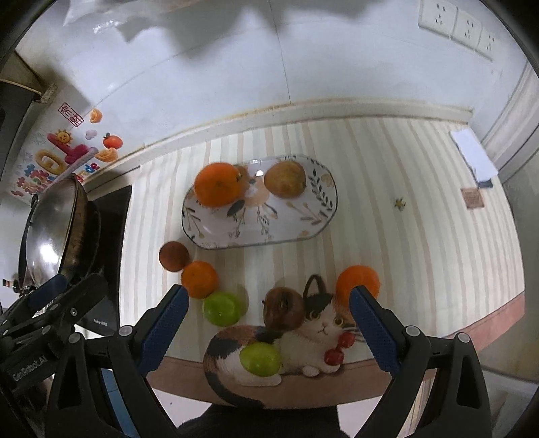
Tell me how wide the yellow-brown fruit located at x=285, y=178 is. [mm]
67 millimetres.
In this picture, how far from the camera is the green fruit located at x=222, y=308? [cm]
28.3 centimetres.
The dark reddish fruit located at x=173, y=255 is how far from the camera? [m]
0.328 metres.
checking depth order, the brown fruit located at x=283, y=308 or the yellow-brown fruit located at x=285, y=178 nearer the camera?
The brown fruit.
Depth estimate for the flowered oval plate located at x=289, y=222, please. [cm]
34.4 centimetres.
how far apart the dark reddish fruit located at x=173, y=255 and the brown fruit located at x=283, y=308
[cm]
20.3 centimetres.
